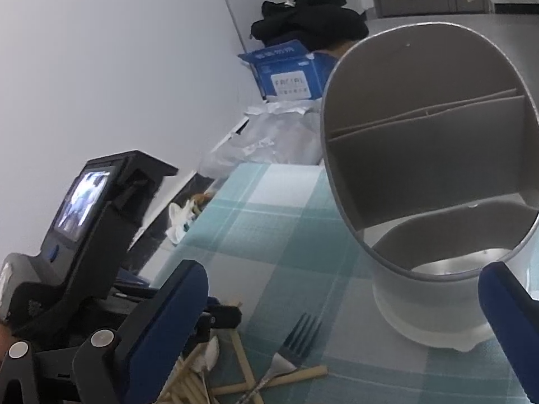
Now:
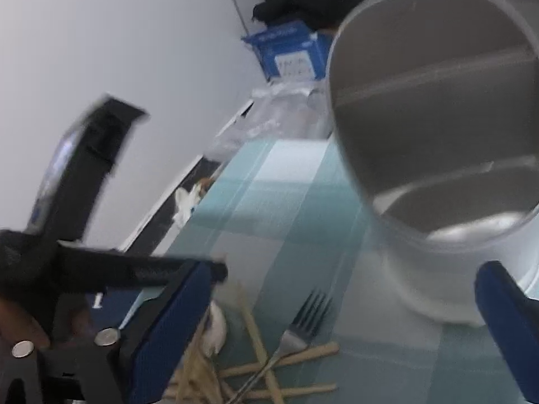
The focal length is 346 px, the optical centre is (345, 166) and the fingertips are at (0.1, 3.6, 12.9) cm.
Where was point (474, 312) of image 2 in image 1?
[460, 337]
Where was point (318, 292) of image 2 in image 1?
[308, 317]
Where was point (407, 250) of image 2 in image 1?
[395, 280]
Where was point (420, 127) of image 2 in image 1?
[410, 163]
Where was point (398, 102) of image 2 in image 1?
[391, 138]
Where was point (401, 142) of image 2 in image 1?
[392, 176]
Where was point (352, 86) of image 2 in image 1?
[345, 125]
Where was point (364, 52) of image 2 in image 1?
[359, 89]
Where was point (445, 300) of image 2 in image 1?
[432, 329]
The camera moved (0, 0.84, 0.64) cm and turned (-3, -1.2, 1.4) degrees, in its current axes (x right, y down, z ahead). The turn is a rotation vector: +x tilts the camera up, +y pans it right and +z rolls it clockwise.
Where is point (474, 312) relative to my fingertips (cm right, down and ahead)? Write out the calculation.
In image 1: (460, 337)
Lens distortion: too large to triangulate
Estimated depth: about 18.6 cm
Right of the camera: about 7.8 cm
Down from the camera: about 8.9 cm
From the fingertips = (right, down, depth) - fingertips = (7.8, 8.9, 18.6) - (0.1, 3.6, 12.9) = (7.7, 5.3, 5.7) cm
Is that point where the fingertips would close? no
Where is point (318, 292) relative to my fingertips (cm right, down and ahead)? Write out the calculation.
In image 1: (308, 317)
Lens distortion: too large to triangulate
Estimated depth: about 25.0 cm
Right of the camera: about -2.1 cm
Down from the camera: about 9.6 cm
From the fingertips = (right, down, depth) - fingertips = (-2.1, 9.6, 25.0) - (0.1, 3.6, 12.9) = (-2.2, 6.0, 12.1) cm
Is that point where the fingertips would close? no
